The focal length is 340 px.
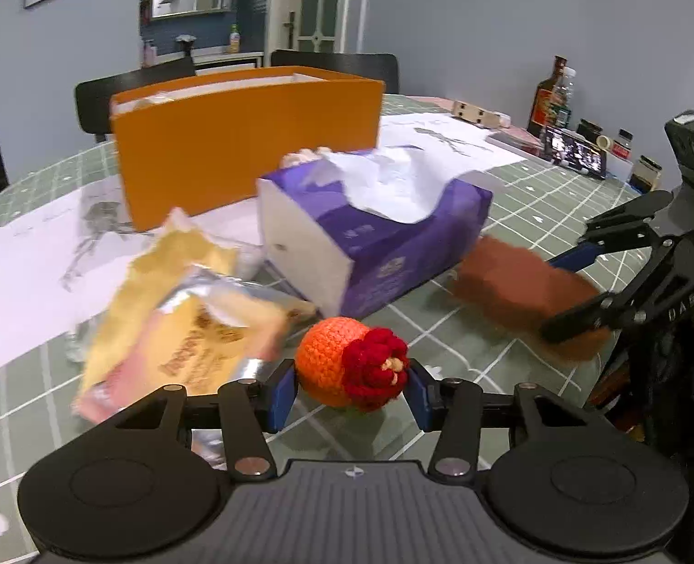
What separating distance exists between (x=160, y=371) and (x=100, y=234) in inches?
8.91

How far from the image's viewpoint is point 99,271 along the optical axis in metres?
0.23

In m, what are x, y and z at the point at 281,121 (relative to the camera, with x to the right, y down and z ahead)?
(-0.065, -0.156, 0.303)

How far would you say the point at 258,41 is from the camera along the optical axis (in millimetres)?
1754

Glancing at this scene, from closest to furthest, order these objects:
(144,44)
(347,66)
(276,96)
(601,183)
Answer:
(276,96)
(601,183)
(347,66)
(144,44)

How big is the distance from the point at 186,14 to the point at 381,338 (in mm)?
2616

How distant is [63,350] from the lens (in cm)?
17.2

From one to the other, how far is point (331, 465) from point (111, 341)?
0.545 feet

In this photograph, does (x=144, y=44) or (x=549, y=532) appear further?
(x=144, y=44)

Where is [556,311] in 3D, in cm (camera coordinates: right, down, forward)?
(13.2, 1.9, 18.6)

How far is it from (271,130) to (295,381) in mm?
257

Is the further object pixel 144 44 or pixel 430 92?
pixel 144 44

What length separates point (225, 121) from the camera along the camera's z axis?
26.8 cm

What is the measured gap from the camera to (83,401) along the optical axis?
12.9 cm

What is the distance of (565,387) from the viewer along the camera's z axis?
0.18 meters

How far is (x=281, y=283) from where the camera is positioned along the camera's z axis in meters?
0.24

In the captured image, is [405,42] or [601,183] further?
[405,42]

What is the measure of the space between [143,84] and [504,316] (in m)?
1.11

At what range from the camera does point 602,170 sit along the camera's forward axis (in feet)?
1.79

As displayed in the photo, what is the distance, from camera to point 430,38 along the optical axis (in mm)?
942

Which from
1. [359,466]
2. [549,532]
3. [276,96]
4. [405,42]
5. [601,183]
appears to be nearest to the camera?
[549,532]

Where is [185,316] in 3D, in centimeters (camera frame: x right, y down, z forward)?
(-8.3, 1.8, 16.1)

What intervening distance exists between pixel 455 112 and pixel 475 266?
690 mm
